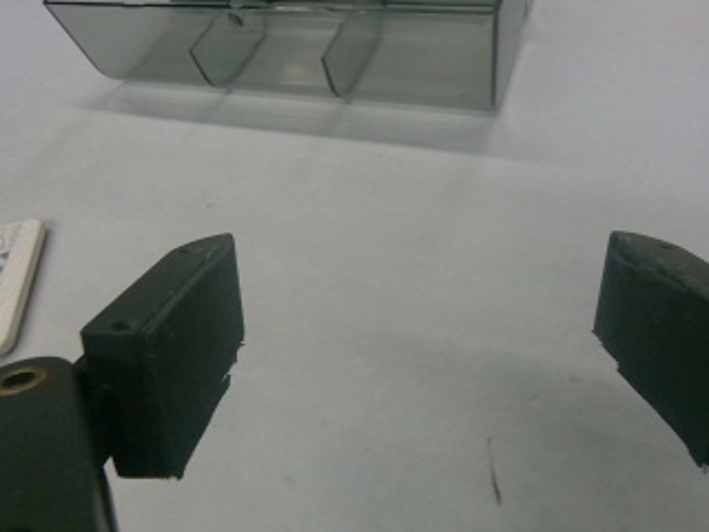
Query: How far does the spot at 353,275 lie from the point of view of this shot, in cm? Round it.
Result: Roughly 15 cm.
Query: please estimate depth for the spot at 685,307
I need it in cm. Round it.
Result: Its depth is about 7 cm.
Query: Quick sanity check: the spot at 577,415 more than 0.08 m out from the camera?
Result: yep
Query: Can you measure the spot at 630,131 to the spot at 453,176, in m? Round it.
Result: Somewhere around 0.06 m.
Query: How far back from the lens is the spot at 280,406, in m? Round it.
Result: The spot at 280,406 sits about 0.13 m away.
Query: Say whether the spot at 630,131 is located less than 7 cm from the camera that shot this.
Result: nope
